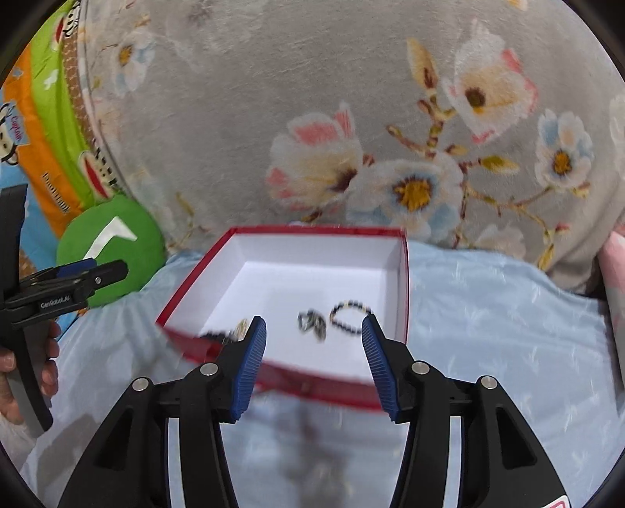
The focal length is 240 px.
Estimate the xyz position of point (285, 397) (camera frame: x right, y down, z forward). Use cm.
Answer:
(-3.6, 17.2, 27.3)

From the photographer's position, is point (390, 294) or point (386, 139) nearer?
point (386, 139)

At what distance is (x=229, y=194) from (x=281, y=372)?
36.0 cm

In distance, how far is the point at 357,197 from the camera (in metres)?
0.406

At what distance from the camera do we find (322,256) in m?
0.436

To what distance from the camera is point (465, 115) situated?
253 millimetres

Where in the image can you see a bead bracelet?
(350,317)

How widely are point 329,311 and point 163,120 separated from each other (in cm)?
47.6

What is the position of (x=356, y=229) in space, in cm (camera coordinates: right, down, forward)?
(6.8, -5.3, 38.0)

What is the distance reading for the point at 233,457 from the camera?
7.92 inches

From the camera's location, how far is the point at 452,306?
1.097ft

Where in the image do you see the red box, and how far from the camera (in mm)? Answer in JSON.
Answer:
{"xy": [404, 274], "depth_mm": 306}

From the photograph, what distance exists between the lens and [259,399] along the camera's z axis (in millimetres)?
272

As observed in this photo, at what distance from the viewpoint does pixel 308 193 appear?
418 millimetres

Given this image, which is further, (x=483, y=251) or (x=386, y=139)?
(x=483, y=251)

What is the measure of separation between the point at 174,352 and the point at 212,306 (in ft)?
0.367

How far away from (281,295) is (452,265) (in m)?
0.308

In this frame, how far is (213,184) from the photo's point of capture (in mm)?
440

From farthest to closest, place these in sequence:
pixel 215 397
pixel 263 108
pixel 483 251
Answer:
1. pixel 483 251
2. pixel 263 108
3. pixel 215 397

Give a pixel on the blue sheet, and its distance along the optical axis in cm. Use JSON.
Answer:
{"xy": [488, 305], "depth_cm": 31.6}
